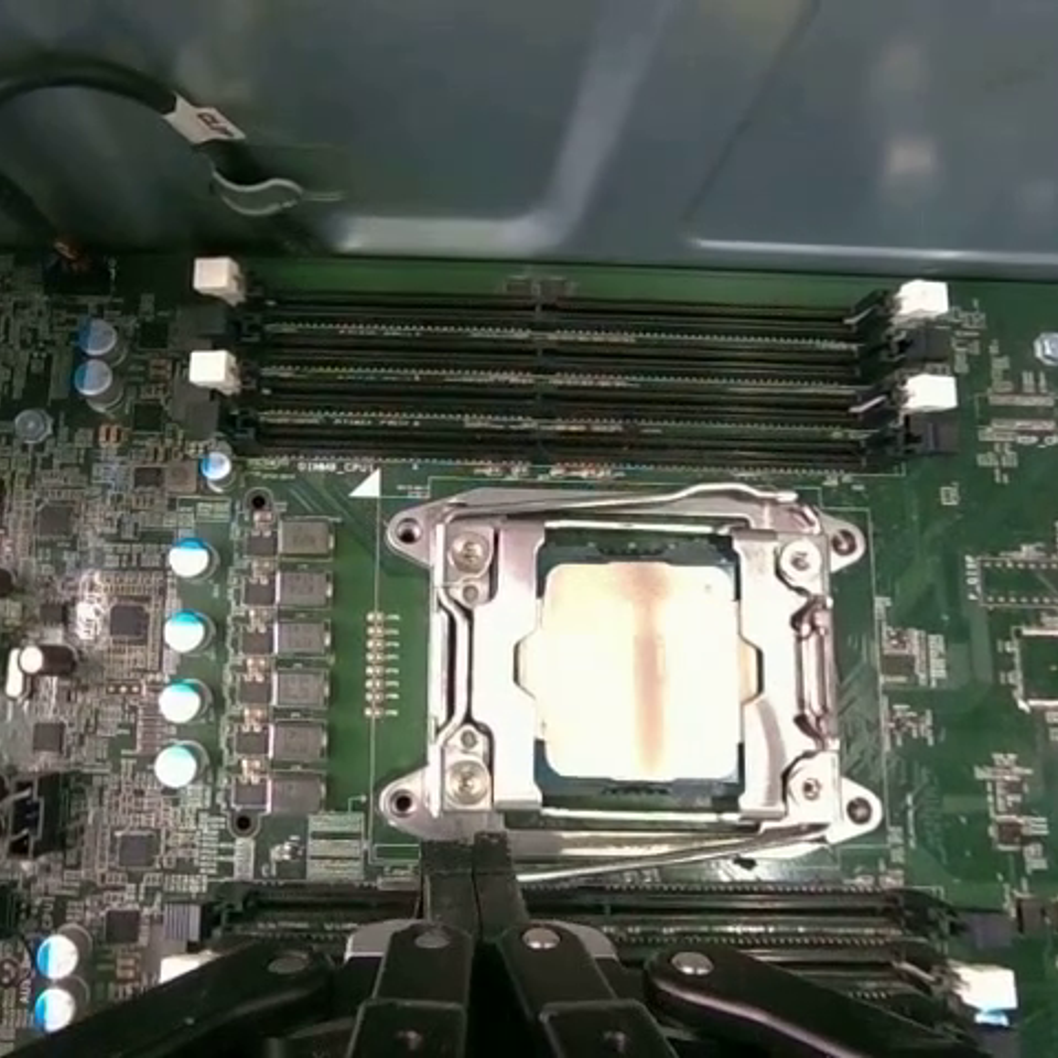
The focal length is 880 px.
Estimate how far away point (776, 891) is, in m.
0.175
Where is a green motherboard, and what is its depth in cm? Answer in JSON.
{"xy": [979, 611], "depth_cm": 18.7}
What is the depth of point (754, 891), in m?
0.174
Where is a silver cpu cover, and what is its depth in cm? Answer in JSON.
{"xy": [631, 644], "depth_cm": 17.6}
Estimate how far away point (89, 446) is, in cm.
18.7
